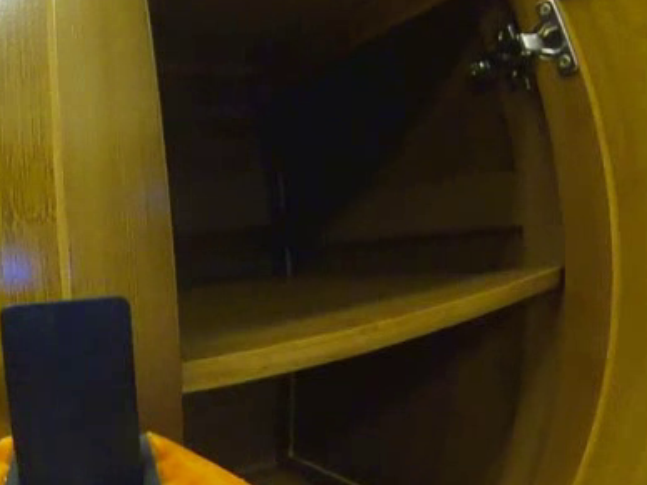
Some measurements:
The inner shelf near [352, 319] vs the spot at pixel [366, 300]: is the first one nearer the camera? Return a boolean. True
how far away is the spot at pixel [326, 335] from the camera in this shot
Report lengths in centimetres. 20.8 cm
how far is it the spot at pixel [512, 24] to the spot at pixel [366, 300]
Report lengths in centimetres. 21.9 cm
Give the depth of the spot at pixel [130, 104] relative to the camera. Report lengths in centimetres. 13.8 cm
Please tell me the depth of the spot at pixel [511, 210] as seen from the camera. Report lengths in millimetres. 349 mm
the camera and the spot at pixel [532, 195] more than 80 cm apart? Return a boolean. False
